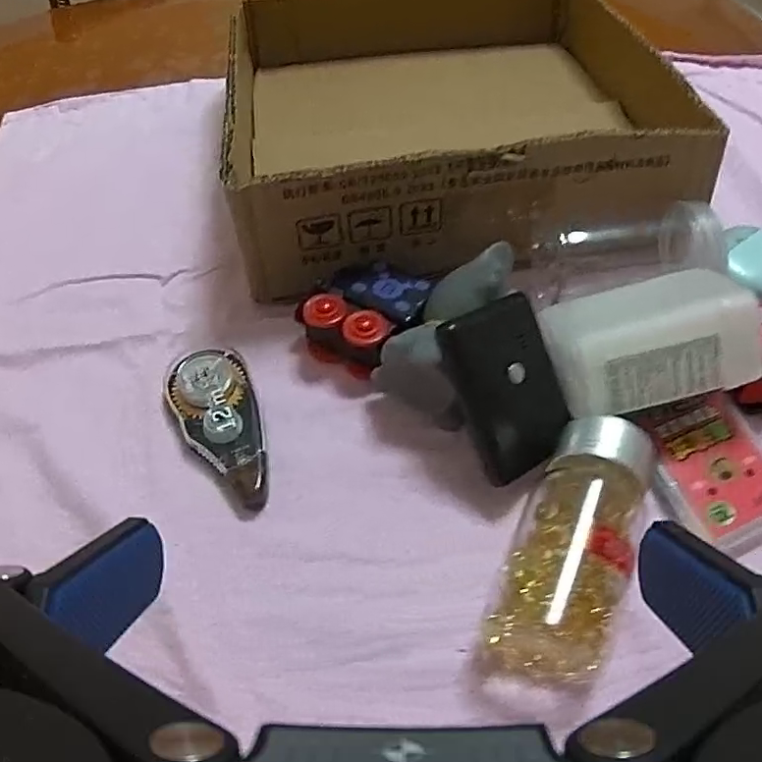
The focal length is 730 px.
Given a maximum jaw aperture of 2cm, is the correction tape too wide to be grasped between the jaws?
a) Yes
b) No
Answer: a
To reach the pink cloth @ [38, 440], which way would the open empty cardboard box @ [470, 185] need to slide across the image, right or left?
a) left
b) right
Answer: a
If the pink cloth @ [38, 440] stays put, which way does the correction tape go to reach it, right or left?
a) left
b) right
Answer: a
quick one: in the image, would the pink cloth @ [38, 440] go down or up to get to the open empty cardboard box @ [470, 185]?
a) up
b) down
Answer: a
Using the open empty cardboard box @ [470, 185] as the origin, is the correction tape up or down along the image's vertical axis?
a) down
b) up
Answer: a
